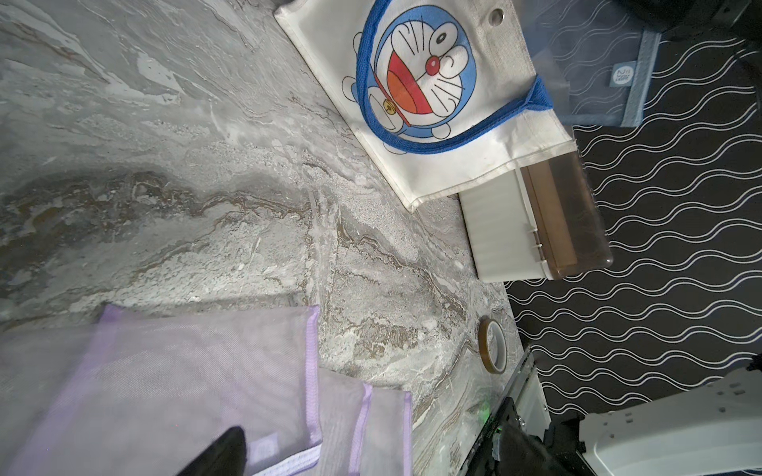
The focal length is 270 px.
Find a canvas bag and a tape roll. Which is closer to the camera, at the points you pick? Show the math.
Canvas bag: pixel (453, 103), depth ~ 28.4 cm
Tape roll: pixel (493, 348), depth ~ 50.7 cm
Depths: 28.4 < 50.7
Closer to the camera: canvas bag
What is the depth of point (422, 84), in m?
0.28
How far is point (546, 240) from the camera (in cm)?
41.5
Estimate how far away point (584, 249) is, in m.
0.39
